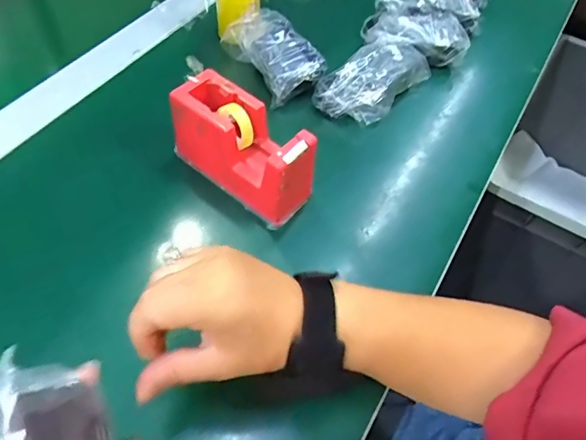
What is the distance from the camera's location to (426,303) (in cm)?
33.6

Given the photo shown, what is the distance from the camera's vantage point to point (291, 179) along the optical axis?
41.1 cm

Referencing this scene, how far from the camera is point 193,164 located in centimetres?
46.7

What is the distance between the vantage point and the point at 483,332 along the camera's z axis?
32.9 cm

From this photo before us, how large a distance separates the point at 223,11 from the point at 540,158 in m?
0.696

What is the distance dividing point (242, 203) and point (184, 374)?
19.8 centimetres

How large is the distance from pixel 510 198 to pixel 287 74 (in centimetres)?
30.5

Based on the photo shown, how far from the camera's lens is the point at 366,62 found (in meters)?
0.541

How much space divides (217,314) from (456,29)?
48.8 cm

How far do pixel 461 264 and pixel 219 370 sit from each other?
0.500m

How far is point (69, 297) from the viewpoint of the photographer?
1.457 feet

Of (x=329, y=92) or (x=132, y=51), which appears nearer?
(x=329, y=92)

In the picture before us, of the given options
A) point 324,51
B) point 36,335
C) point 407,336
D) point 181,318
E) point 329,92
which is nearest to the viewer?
point 181,318

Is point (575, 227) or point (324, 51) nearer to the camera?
point (575, 227)

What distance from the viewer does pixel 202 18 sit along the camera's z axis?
567mm

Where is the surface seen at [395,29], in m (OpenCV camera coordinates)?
(0.119, -0.221, 0.572)

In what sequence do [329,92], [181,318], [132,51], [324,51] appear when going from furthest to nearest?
[324,51]
[132,51]
[329,92]
[181,318]

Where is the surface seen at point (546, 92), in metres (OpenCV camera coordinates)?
(0.520, -0.262, 1.008)

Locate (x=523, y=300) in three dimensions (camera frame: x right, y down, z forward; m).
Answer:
(0.314, 0.110, 0.667)

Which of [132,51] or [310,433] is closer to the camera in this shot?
[310,433]

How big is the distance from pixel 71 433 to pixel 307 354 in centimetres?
17.1

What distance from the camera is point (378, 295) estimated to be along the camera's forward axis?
337 mm

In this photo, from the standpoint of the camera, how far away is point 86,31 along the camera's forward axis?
103.5cm
